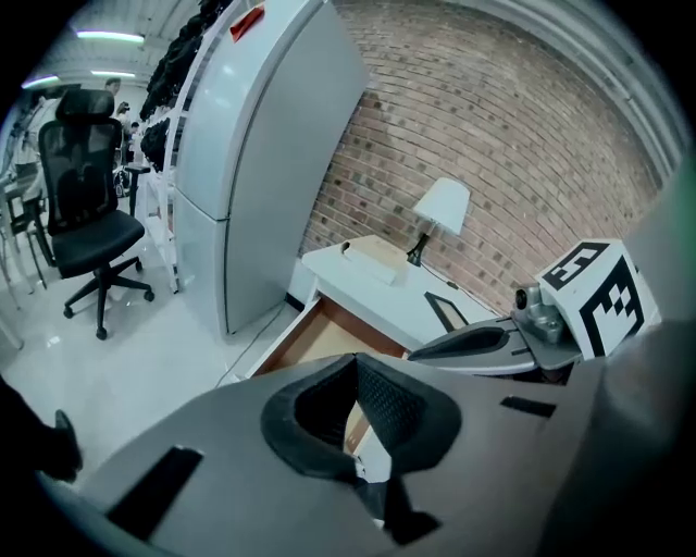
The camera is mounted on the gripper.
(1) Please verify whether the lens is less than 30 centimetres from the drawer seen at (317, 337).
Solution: No.
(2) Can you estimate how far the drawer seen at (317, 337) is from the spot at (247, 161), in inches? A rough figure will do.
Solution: Close to 23 inches.
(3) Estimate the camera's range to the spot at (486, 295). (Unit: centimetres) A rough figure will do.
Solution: Depth: 72 centimetres.
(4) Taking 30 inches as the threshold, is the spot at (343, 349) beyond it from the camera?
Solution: No.
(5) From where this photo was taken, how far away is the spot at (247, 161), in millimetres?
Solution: Maybe 393 millimetres.
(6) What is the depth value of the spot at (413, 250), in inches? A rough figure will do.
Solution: Estimated at 27 inches.
